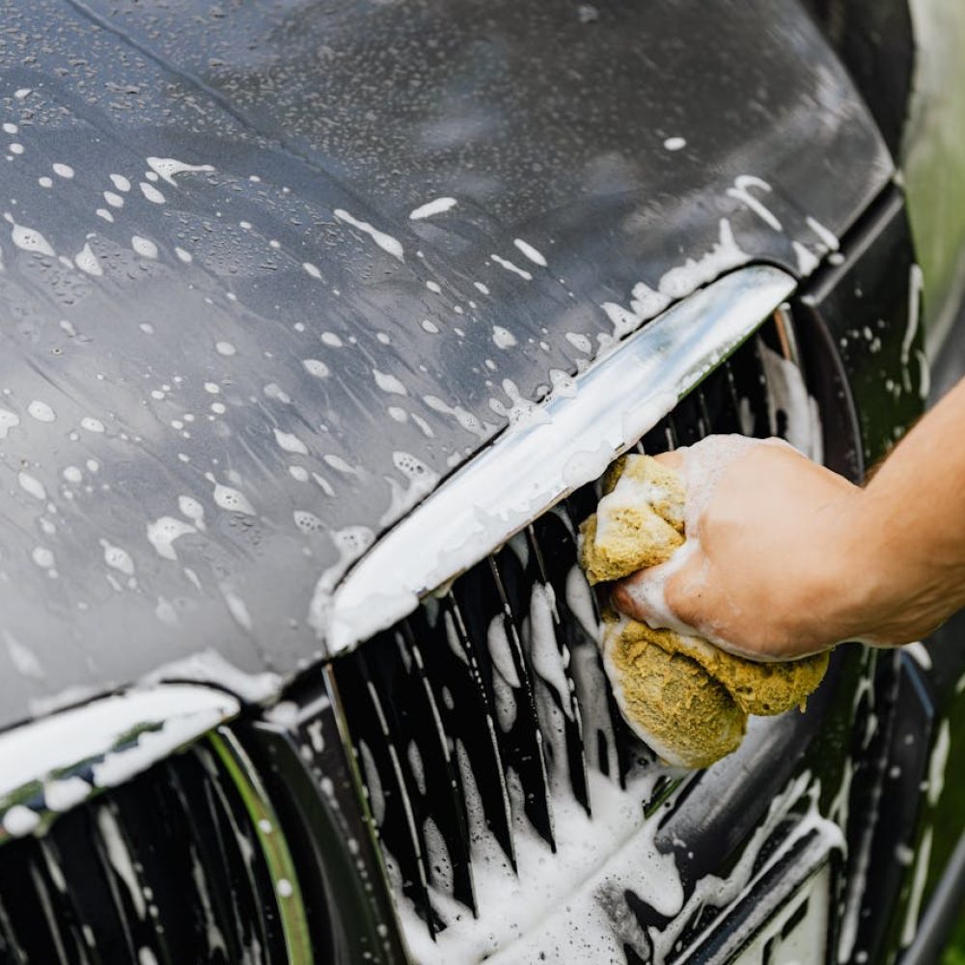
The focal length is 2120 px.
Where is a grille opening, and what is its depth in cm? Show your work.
Location: (522, 695)
Edge pixels: (397, 902), (778, 314)
Size in pixels = √((778 − 397)² + (902 − 314)²) = 701 px
Real size ≈ 32.4 cm
Distance from the camera = focal length × real size / size in pixels = 2120 × 32.4 / 701 = 98.0 cm
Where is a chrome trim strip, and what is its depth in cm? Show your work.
Location: (548, 454)
Edge pixels: (320, 632), (784, 273)
Size in pixels = √((784 − 320)² + (632 − 273)²) = 587 px
Real size ≈ 26.4 cm
Distance from the camera = focal length × real size / size in pixels = 2120 × 26.4 / 587 = 95.3 cm
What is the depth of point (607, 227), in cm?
105.9
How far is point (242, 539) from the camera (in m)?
0.896
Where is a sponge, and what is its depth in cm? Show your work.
Location: (670, 661)
Edge pixels: (606, 476), (728, 751)
Size in pixels = √((728 − 606)² + (751 − 476)²) = 301 px
Real size ≈ 14.0 cm
Distance from the camera = focal length × real size / size in pixels = 2120 × 14.0 / 301 = 98.6 cm
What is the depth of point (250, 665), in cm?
87.8
